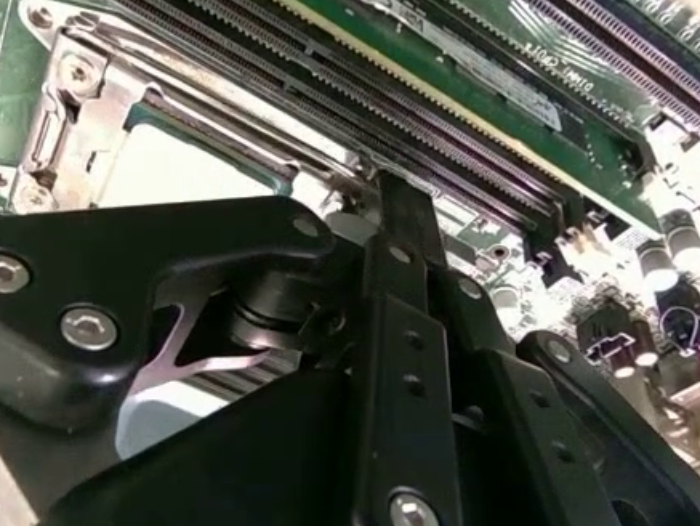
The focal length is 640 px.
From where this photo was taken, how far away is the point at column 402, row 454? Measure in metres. About 0.070 metres
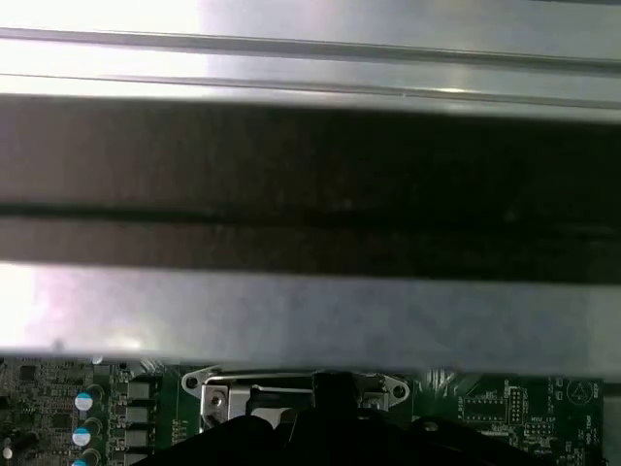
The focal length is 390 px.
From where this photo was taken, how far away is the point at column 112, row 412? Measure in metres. About 0.172 metres
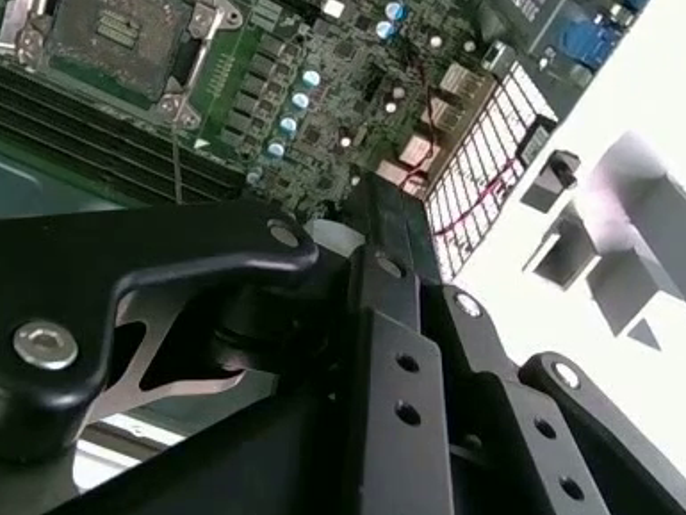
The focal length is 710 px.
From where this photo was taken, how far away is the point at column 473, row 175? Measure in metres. About 0.277 metres
